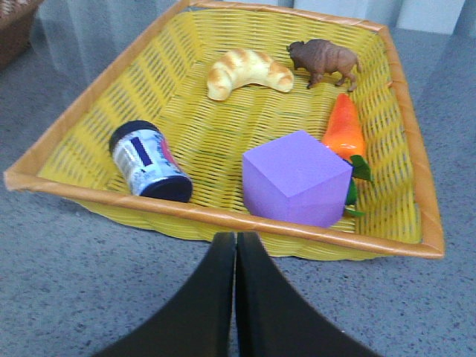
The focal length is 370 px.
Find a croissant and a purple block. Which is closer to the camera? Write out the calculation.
Croissant: pixel (242, 67), depth ≈ 44.5 cm
Purple block: pixel (296, 180), depth ≈ 26.5 cm
Compare the depths: 26.5 < 44.5
Closer to the camera: purple block
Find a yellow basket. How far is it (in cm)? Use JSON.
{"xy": [154, 83], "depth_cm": 41.0}
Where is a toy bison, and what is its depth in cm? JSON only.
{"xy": [320, 56], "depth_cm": 44.2}
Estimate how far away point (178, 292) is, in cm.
7.9
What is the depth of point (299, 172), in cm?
27.1
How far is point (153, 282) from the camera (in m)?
0.277
